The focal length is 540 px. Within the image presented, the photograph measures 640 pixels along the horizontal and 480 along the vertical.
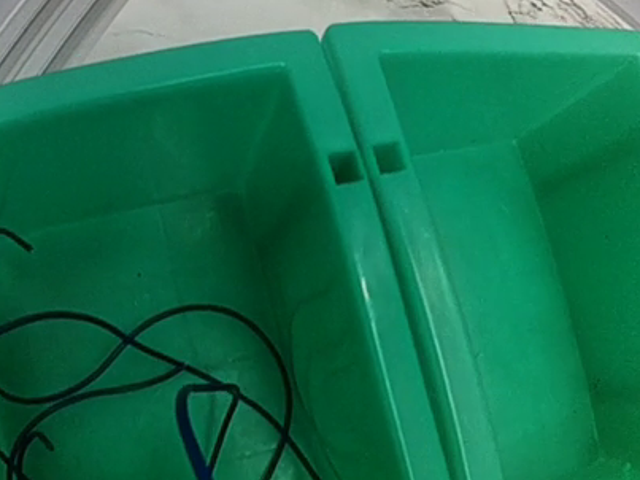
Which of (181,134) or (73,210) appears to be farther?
(73,210)

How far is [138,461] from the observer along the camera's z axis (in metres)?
0.151

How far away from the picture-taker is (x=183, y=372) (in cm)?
16.2

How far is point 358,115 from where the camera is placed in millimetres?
112

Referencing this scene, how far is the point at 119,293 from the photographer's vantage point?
0.531 feet

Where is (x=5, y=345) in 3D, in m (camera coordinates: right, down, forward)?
(-0.099, 0.032, 0.147)

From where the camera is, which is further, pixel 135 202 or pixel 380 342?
pixel 135 202

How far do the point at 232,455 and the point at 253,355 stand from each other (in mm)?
33

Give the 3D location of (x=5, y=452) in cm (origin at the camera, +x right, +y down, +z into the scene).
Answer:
(-9.6, 6.4, 13.6)

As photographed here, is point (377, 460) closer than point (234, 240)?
Yes

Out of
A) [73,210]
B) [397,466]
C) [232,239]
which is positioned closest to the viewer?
[397,466]

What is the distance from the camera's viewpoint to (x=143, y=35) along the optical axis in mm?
191

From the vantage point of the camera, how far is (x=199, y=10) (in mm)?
200

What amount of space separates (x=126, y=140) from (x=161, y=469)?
0.101 metres

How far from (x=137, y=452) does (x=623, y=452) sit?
0.612 feet

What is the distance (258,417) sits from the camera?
6.48 inches

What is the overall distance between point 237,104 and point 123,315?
8.0 centimetres

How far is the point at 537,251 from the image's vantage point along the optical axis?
0.209m

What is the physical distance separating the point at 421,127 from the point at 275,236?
0.207 ft

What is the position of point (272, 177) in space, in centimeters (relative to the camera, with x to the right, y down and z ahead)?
(-1.3, -1.7, 14.2)

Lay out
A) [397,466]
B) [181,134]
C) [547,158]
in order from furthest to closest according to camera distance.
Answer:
[547,158], [181,134], [397,466]

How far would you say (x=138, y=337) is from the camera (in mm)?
160

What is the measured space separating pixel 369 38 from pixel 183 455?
0.131m
